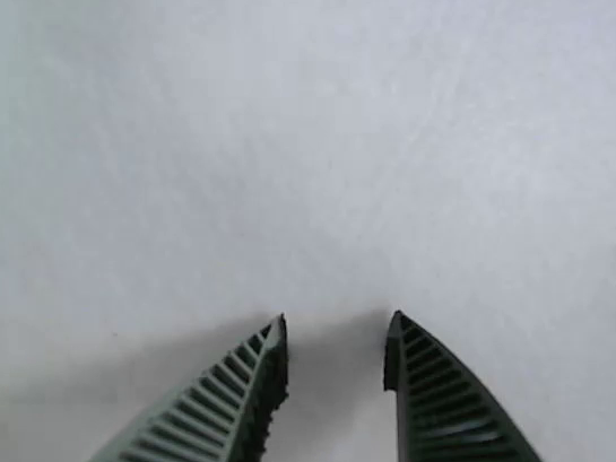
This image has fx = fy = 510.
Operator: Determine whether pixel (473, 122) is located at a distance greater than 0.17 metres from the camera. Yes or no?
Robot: No
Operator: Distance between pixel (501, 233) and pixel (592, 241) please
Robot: 0.025 metres
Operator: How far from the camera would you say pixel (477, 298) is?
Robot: 0.130 metres
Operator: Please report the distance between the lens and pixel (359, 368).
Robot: 0.125 metres
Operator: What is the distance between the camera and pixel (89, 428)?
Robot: 0.117 metres
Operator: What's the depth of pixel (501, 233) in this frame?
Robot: 0.132 metres
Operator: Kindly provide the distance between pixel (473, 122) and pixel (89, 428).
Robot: 0.120 metres
